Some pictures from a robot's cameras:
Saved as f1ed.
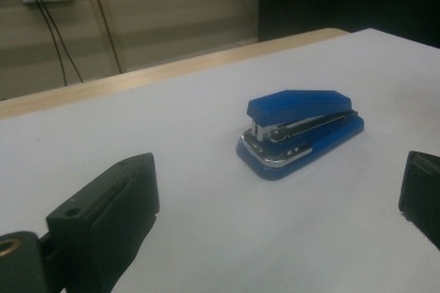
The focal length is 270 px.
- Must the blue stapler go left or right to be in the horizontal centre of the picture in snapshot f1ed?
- Left
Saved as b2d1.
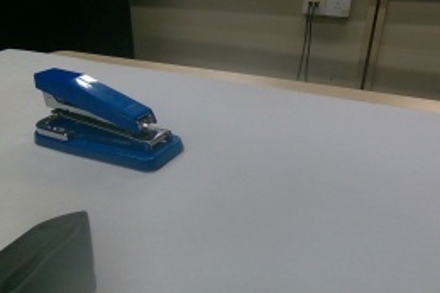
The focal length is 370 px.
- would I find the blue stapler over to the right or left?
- Left
